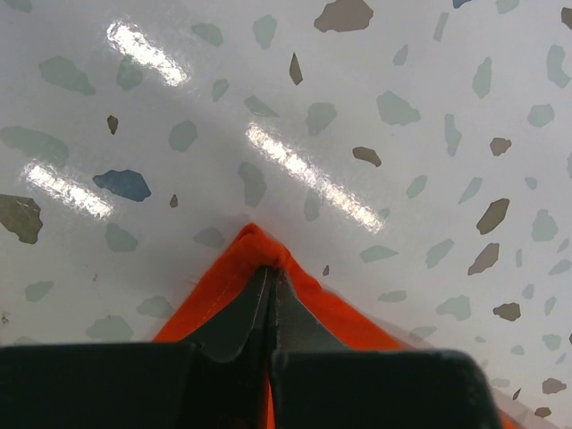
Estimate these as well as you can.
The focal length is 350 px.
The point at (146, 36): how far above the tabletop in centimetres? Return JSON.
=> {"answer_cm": 0}
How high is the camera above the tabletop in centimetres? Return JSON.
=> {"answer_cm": 14}
